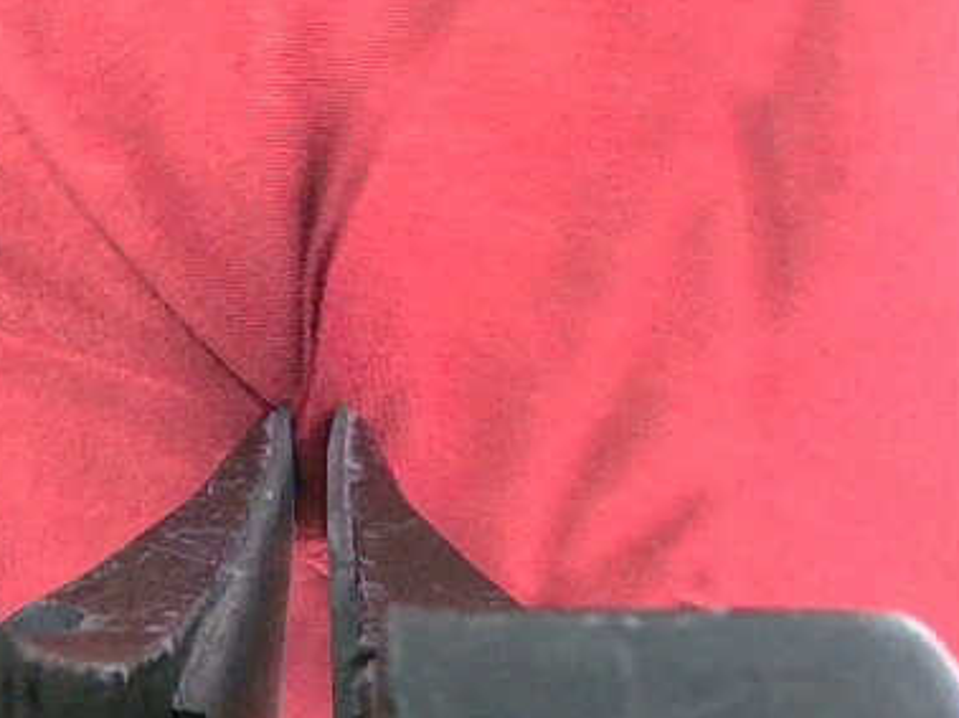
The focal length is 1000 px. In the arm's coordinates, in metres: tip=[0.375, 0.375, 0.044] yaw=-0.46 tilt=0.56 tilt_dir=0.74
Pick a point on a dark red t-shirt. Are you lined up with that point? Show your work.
Dark red t-shirt: pixel (31, 95)
Where the gripper would land: (295, 395)
Error right in the image ~ -0.036 m
Error up in the image ~ 0.049 m
Image right, in the arm's axes = (cos(yaw), sin(yaw)) = (cos(-0.46), sin(-0.46)) = (0.896, -0.444)
Image up, in the arm's axes = (-sin(yaw), cos(yaw)) = (0.444, 0.896)
Move = error right * image right + error up * image up = -0.036 * (0.896, -0.444) + 0.049 * (0.444, 0.896) = (-0.010, 0.060) m
Goal = tip + move = (0.375, 0.375) + (-0.010, 0.060) = (0.365, 0.435) m
Length of the move = sqrt((-0.010)**2 + 0.060**2) = 0.061 m
Lined up (within 0.02 m)? 0.061 >= 0.02, so no
